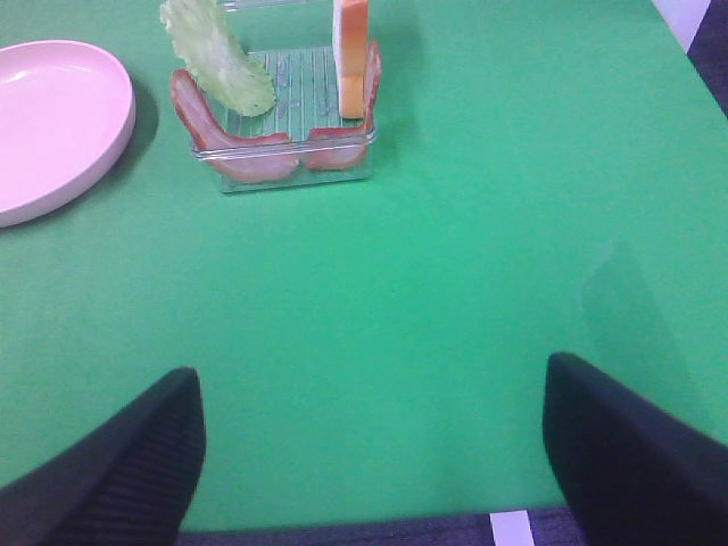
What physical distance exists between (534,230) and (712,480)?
33.5 cm

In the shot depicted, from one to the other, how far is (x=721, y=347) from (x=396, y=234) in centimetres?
21.0

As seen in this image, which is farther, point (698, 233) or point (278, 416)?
point (698, 233)

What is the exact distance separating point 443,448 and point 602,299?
14.0cm

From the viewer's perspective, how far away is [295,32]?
53.2 centimetres

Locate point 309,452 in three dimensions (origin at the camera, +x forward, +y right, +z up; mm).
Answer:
(324, -31, -113)

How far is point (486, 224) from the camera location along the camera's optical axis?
401 mm

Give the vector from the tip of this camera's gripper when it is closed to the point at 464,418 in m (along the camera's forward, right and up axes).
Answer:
(0.206, 0.057, -0.063)

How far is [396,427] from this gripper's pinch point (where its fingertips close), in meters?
0.22

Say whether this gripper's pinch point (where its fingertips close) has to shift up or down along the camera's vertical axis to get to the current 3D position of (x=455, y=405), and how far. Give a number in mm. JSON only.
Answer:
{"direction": "down", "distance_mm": 57}

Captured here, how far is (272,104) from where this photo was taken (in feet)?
1.59

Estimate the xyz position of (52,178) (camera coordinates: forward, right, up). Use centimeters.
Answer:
(44.3, -24.0, 5.8)

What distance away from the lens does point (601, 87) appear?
0.47m

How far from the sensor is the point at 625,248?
381 millimetres

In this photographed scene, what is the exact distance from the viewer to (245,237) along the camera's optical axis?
1.349 ft

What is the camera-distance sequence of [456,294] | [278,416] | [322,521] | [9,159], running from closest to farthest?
[322,521] → [278,416] → [456,294] → [9,159]

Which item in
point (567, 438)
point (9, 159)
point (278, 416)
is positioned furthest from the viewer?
point (9, 159)

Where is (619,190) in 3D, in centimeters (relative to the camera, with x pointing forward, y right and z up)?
(40.8, 18.2, 4.5)

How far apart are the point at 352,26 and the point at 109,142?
0.20 m

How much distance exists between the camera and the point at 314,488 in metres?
0.31

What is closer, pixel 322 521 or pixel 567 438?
pixel 567 438

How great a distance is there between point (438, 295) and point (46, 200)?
0.29m

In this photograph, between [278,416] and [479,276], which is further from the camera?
[479,276]

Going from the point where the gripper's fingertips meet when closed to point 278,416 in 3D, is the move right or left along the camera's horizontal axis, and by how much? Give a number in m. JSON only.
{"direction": "left", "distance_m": 0.051}

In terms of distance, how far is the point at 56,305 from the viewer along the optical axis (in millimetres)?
391

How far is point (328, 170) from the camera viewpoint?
0.43 m

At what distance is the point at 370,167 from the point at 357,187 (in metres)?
0.02
